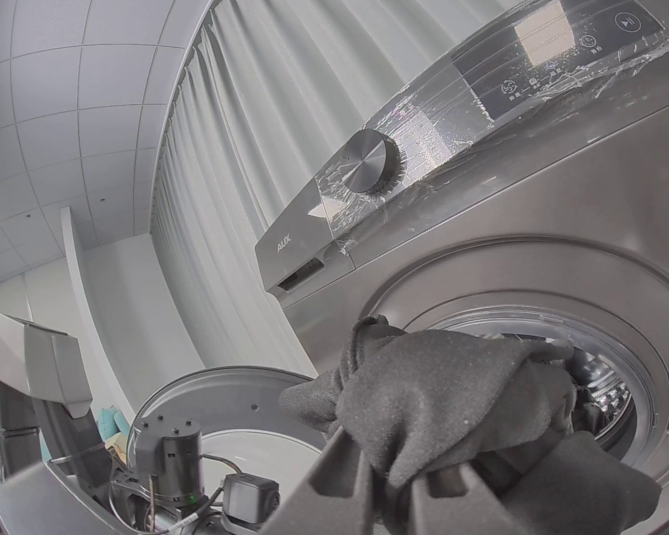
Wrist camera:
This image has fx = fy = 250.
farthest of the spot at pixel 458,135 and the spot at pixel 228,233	spot at pixel 228,233
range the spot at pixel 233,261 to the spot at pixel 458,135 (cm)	169
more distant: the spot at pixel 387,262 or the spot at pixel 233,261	spot at pixel 233,261
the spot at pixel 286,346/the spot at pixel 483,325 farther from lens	spot at pixel 286,346
